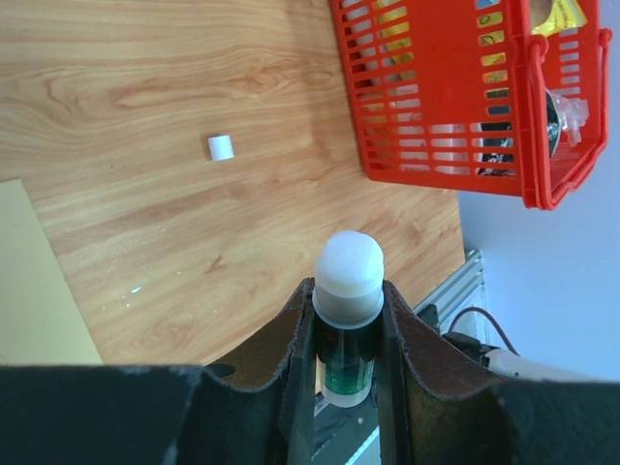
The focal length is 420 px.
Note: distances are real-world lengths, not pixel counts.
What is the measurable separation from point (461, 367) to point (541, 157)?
353 millimetres

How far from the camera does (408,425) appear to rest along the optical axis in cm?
7.2

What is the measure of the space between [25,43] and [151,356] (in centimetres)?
24.9

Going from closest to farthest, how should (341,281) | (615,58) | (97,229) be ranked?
1. (341,281)
2. (97,229)
3. (615,58)

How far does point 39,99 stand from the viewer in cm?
30.7

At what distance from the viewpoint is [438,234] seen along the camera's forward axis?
711mm

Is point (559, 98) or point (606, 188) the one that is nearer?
point (559, 98)

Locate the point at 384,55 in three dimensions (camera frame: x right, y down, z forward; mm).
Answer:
(83, -197, 460)

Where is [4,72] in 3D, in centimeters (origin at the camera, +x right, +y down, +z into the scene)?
(-19.8, -10.5, 29.3)

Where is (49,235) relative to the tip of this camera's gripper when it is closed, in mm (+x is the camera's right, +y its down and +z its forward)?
(-197, -16, 165)

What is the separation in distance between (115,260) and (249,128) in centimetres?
17.7

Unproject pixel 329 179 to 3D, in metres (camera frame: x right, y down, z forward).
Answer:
(0.025, -0.065, 0.515)

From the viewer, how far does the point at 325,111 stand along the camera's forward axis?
1.650ft

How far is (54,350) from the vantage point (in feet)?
1.042

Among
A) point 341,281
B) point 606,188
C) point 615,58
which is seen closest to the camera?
point 341,281

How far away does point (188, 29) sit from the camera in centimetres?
38.0

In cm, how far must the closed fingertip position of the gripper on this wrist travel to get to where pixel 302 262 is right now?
34.0

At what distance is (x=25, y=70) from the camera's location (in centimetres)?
30.1

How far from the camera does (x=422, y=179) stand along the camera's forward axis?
0.484m

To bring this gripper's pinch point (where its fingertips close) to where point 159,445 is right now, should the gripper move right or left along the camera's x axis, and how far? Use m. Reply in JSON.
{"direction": "left", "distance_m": 0.026}

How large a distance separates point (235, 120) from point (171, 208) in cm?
10.8

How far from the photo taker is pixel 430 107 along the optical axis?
440 millimetres

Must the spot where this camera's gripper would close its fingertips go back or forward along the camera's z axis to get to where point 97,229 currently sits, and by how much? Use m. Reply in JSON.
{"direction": "forward", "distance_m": 0.186}

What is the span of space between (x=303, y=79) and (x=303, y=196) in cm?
13.1

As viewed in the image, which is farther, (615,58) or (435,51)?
(615,58)

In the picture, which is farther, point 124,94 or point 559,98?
point 559,98

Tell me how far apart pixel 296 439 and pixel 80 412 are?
0.206ft
